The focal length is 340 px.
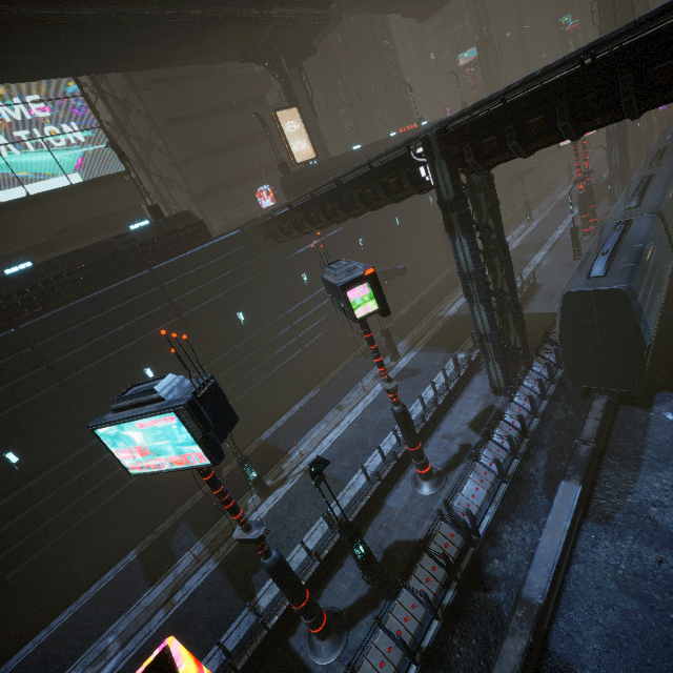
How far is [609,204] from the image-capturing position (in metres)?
33.3

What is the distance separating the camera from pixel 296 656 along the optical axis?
33.6 ft

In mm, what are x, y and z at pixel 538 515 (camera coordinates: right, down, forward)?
(7134, 6319, 11859)

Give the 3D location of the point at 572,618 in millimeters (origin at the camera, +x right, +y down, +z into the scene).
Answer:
(6550, 7833, 9336)

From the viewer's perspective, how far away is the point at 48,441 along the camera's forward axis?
15.2 m

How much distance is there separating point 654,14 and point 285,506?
19078mm

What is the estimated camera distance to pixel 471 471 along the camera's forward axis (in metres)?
12.5

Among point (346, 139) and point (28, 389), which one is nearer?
point (28, 389)

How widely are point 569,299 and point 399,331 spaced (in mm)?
14701

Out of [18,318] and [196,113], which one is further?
[196,113]

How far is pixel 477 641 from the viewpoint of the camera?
374 inches

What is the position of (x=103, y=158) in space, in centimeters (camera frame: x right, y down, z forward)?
(-1710, -1308, 2470)

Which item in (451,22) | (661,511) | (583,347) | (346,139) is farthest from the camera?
(451,22)

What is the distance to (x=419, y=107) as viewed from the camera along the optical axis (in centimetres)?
7481

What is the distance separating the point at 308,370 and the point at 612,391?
1720cm

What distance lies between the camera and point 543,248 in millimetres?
30547

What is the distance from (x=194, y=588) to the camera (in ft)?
45.3

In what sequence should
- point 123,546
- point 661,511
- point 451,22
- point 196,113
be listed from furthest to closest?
point 451,22 > point 196,113 > point 123,546 > point 661,511

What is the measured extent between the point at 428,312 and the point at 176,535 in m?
22.9

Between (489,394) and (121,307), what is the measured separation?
18.8 meters

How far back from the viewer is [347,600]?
11031 millimetres

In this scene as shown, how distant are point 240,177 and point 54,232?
53.9 ft

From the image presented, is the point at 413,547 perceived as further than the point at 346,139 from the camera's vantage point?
No
